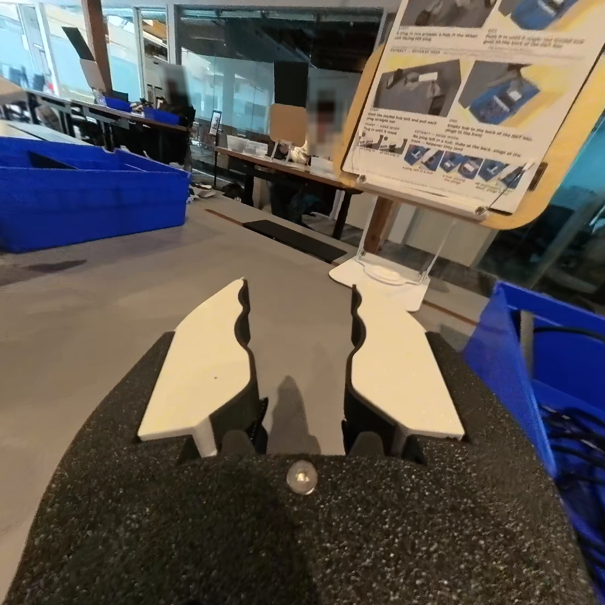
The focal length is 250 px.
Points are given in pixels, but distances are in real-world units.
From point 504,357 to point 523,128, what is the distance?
0.38m

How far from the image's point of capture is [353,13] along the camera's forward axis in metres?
3.16

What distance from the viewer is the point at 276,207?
95.01 inches

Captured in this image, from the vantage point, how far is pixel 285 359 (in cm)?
26.6

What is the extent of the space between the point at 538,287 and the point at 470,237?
94.6 cm

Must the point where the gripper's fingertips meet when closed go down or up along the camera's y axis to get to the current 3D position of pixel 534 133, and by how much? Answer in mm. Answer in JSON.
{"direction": "up", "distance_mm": 230}

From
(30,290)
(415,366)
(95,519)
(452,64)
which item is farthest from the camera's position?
(452,64)

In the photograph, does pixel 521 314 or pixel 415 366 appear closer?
pixel 415 366

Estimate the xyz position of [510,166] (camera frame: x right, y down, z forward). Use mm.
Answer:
(307, -200, 373)

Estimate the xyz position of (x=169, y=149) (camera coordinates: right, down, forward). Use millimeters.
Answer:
(-1616, -1857, 3088)

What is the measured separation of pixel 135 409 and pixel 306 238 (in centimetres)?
60.7

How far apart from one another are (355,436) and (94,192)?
45.5cm

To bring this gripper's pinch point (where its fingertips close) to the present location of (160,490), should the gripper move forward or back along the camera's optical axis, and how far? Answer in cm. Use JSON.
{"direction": "back", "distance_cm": 9.6}

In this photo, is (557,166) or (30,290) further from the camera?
(557,166)

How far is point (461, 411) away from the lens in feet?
0.21

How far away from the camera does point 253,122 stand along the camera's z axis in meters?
4.33

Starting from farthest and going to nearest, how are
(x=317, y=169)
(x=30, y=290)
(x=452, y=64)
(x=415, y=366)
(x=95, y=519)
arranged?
(x=317, y=169) > (x=452, y=64) > (x=30, y=290) > (x=415, y=366) > (x=95, y=519)

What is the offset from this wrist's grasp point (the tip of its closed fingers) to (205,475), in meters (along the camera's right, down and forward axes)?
(-0.018, 0.043, -0.094)

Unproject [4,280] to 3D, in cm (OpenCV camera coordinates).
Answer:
(-32.2, -2.3, 27.4)

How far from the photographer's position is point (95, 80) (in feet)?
8.66

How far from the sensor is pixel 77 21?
4.24 m

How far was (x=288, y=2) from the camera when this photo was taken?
132.99 inches

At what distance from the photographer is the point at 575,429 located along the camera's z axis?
256 mm

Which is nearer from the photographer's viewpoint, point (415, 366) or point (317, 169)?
point (415, 366)

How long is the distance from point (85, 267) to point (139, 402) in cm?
36.2

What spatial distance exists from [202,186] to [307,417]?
2.465ft

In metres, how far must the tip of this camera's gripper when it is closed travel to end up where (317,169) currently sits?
1.99
